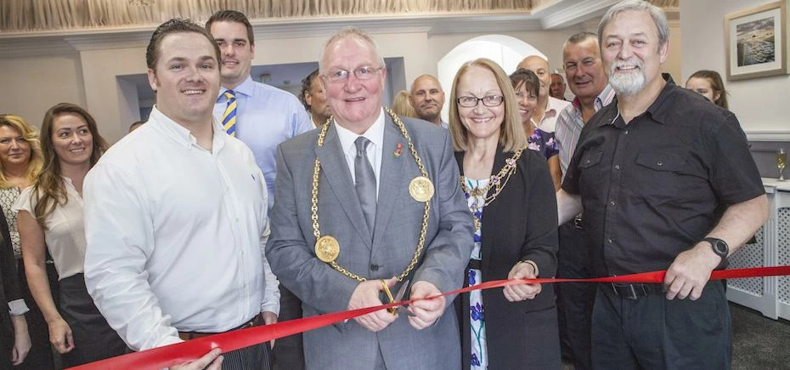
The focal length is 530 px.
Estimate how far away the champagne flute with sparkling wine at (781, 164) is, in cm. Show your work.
Opposite edges: (781, 148), (781, 180)
Physical size ~ 27.8 cm
Apparent size = 180 - 148 = 32 px
Depth = focal length * physical size / apparent size = 530 * 27.8 / 32 = 460.4 cm
